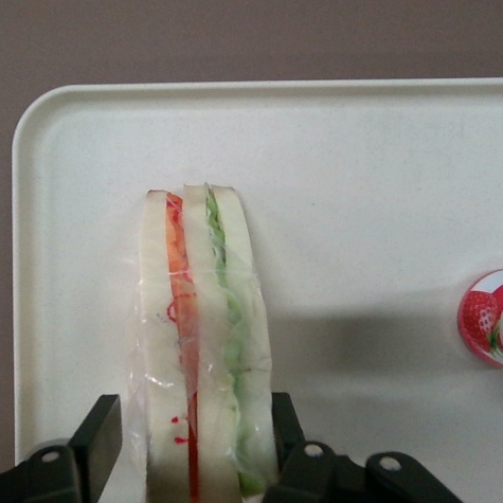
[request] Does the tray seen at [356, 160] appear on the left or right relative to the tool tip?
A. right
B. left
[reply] A.
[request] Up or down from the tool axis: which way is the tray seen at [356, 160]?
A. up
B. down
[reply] A.
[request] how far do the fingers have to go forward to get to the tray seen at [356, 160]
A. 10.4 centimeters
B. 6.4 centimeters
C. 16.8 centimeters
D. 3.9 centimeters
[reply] B.
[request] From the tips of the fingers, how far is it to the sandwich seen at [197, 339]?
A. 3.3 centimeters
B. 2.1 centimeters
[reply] A.
